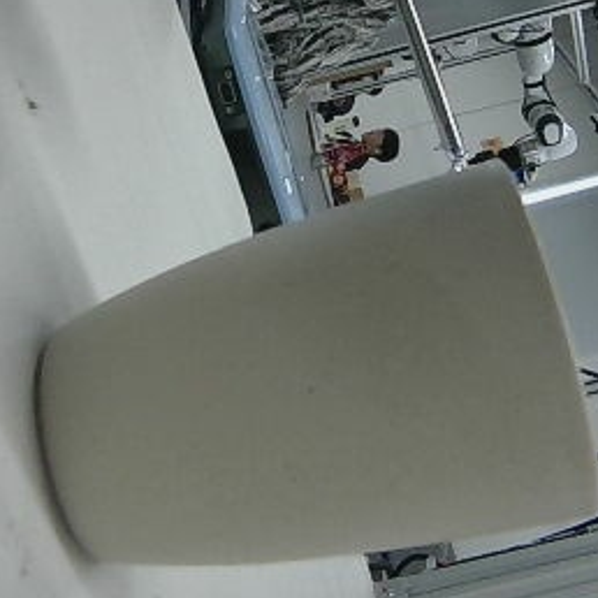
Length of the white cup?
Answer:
11 cm
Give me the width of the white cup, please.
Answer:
7 cm
